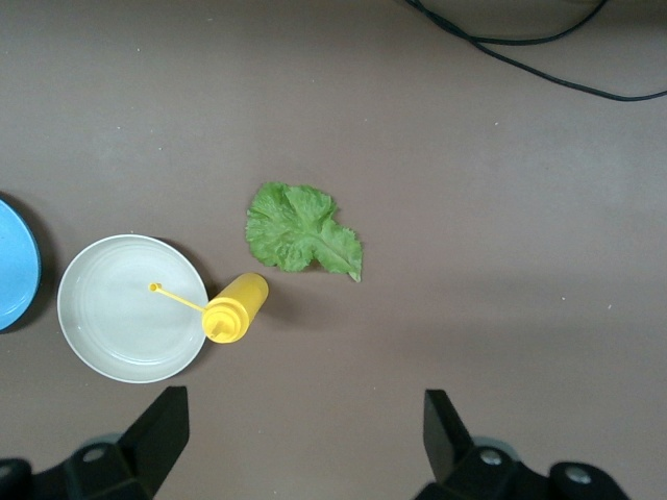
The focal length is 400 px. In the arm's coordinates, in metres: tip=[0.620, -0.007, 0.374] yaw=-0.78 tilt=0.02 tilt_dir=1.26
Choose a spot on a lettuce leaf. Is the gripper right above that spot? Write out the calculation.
Lettuce leaf: pixel (300, 229)
Spot straight below the gripper: (327, 269)
Error right in the image ≈ -0.034 m
Error up in the image ≈ 0.053 m
Image right, in the arm's axes = (cos(yaw), sin(yaw)) = (cos(-0.78), sin(-0.78)) = (0.711, -0.703)
Image up, in the arm's axes = (-sin(yaw), cos(yaw)) = (0.703, 0.711)
Move = error right × image right + error up × image up = -0.034 × (0.711, -0.703) + 0.053 × (0.703, 0.711) = (0.013, 0.062) m
New position = tip + move = (0.620, -0.007) + (0.013, 0.062) = (0.633, 0.055) m
Length of the move = √(0.013² + 0.062²) = 0.063 m
Lined up (within 0.02 m)? 0.063 ≥ 0.02, so no
